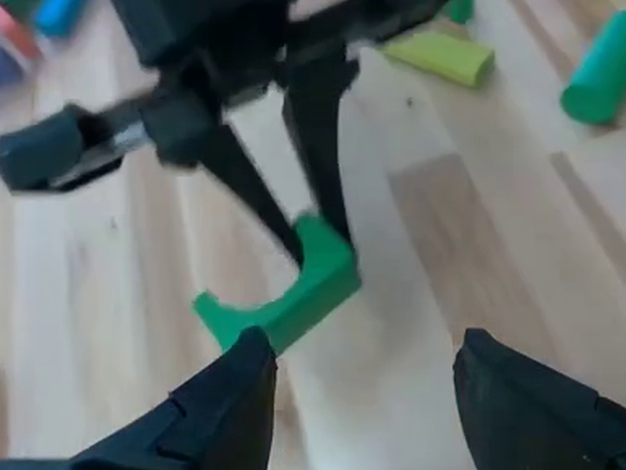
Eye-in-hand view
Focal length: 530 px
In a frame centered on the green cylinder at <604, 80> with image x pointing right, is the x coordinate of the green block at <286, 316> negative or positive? negative
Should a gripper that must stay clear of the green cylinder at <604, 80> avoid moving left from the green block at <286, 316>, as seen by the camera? no
